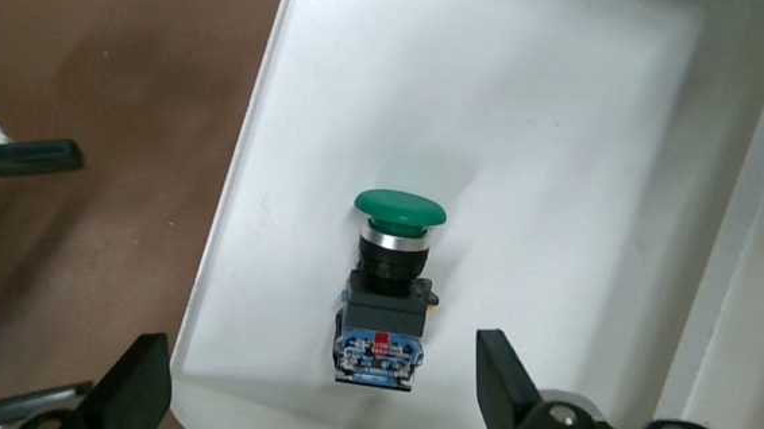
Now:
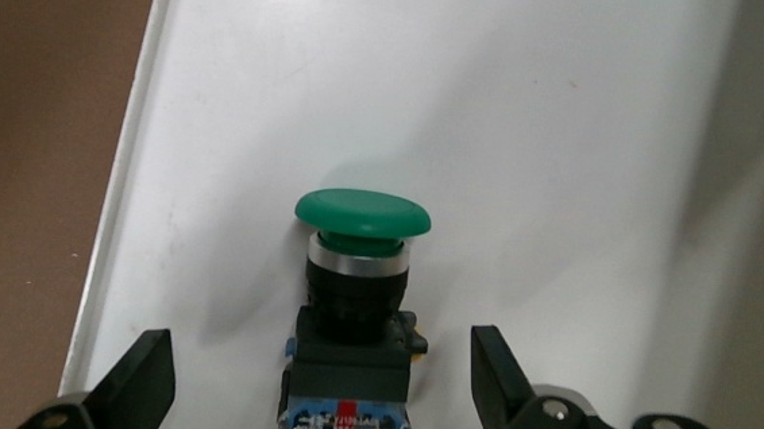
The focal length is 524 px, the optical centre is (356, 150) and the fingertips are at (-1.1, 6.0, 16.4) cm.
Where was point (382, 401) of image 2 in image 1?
[406, 334]
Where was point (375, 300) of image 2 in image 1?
[405, 266]
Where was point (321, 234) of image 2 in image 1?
[371, 219]
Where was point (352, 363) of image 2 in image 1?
[387, 307]
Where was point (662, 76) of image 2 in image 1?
[624, 122]
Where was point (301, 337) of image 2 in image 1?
[353, 289]
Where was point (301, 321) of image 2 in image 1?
[353, 279]
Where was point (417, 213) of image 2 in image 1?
[438, 210]
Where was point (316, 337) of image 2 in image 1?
[363, 289]
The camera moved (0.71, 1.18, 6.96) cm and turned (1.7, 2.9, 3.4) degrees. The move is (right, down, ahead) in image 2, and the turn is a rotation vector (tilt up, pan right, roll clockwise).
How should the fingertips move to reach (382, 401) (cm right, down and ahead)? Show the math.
In image 1: (406, 334)
Lens distortion: small
With the camera's turn undone = (406, 334) rotated by (-1.7, -2.9, -3.4) degrees = (391, 348)
Disparity in y = 348 - 401 = -53 px
Pixels from centre = 348 - 150 = 198 px
Depth = (focal length * move down - pixels from centre * move ahead) / disparity = (524 * 1.18 - 198 * 6.96) / (-53) = (618.32 - 1378.08) / (-53) = -759.76 / (-53) = 14.3 cm
Right of the camera = (x - centre x) * depth / focal length = (382 - 356) * 14.3 / 524 = 0.7 cm
Down from the camera = (y - centre y) * depth / focal length = (401 - 150) * 14.3 / 524 = 6.8 cm
From the fingertips = (right, down, depth) - fingertips = (0.7, 6.8, 14.3) - (-1.1, 6.0, 16.4) = (1.8, 0.8, -2.1) cm
Between the fingers? yes
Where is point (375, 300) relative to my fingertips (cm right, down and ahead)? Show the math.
In image 1: (405, 266)
Lens distortion: small
With the camera's turn undone = (405, 266) rotated by (-1.7, -2.9, -3.4) degrees = (386, 280)
Disparity in y = 280 - 300 = -20 px
Pixels from centre = 280 - 150 = 130 px
Depth = (focal length * move down - pixels from centre * move ahead) / disparity = (524 * 1.18 - 130 * 6.96) / (-20) = (618.32 - 904.8) / (-20) = -286.48 / (-20) = 14.3 cm
Right of the camera = (x - centre x) * depth / focal length = (375 - 356) * 14.3 / 524 = 0.5 cm
Down from the camera = (y - centre y) * depth / focal length = (300 - 150) * 14.3 / 524 = 4.1 cm
From the fingertips = (right, down, depth) - fingertips = (0.5, 4.1, 14.3) - (-1.1, 6.0, 16.4) = (1.6, -1.9, -2.1) cm
Between the fingers? no
